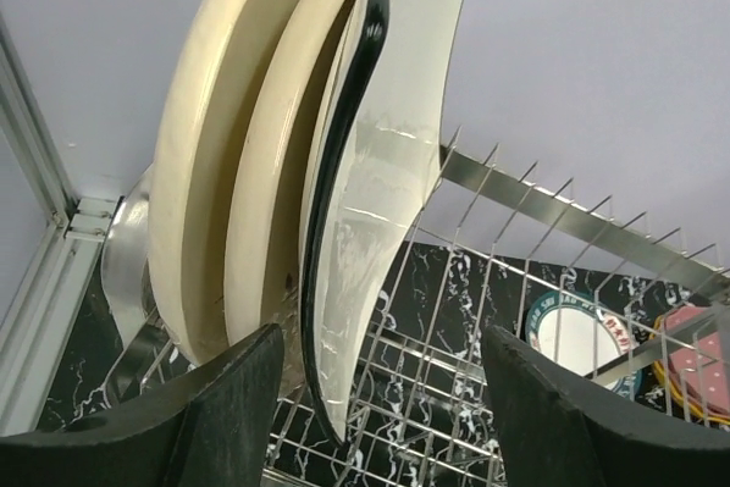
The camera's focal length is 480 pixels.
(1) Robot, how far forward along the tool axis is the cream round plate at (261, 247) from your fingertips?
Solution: 12 millimeters
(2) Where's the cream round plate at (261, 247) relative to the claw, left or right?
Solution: left
